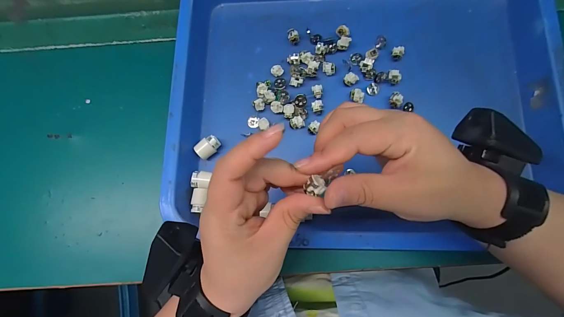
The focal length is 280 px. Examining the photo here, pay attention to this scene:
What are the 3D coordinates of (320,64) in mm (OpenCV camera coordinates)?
(47, -117, 345)

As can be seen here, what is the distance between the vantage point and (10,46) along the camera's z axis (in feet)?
1.279

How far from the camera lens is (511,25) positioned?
343mm

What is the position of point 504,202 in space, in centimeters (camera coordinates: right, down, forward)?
(15.1, 3.0, 18.7)

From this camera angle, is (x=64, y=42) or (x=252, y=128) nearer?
(x=252, y=128)

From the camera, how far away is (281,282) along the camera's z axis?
0.306m

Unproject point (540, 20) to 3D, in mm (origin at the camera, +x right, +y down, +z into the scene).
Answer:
(293, -156, 313)

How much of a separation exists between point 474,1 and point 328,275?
389 mm

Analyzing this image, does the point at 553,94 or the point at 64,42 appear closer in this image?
the point at 553,94

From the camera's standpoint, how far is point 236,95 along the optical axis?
1.151 feet

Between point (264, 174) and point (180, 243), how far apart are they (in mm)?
88

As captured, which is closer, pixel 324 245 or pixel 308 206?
pixel 308 206

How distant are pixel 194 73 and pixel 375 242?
28.2 centimetres

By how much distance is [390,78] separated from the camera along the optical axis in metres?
0.331

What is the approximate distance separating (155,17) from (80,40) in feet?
0.353

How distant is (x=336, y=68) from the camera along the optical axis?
0.341 meters

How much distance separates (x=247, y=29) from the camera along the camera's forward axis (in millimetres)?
376

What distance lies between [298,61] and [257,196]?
0.689ft

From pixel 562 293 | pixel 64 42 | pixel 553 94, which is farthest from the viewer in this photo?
pixel 64 42

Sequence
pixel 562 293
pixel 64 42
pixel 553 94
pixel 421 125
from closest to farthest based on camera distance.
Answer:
pixel 421 125 < pixel 562 293 < pixel 553 94 < pixel 64 42

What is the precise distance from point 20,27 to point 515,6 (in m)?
0.660

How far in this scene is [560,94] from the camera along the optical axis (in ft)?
0.962

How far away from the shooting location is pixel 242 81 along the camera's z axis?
355mm
